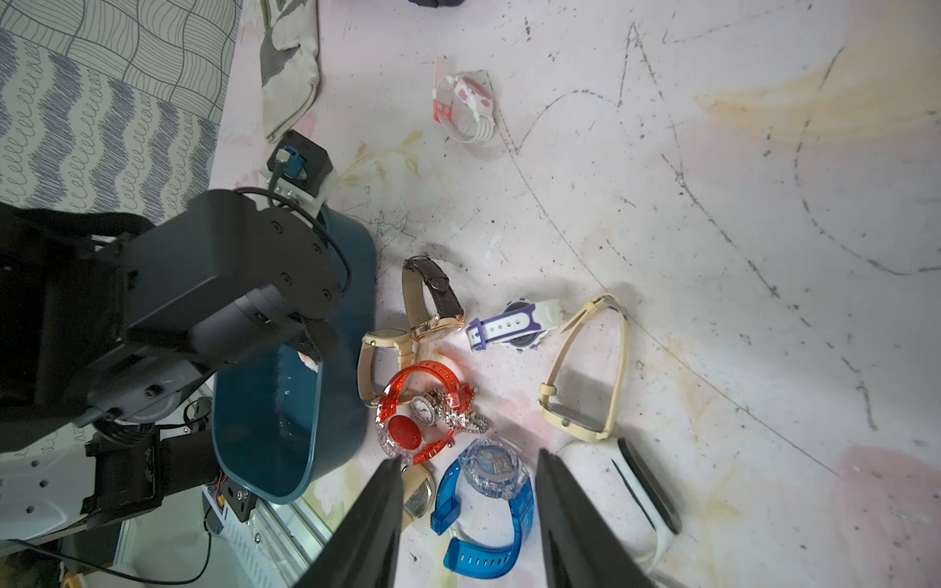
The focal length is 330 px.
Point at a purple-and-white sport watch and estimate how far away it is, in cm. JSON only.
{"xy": [527, 319], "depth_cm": 19.7}
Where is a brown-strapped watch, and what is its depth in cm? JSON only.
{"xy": [429, 327], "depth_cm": 23.3}
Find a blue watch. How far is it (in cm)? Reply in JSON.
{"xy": [494, 470], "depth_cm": 20.5}
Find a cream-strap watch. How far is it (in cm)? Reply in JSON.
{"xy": [580, 425], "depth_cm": 17.7}
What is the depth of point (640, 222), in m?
0.198
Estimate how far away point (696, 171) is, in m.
0.185
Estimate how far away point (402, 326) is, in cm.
29.7
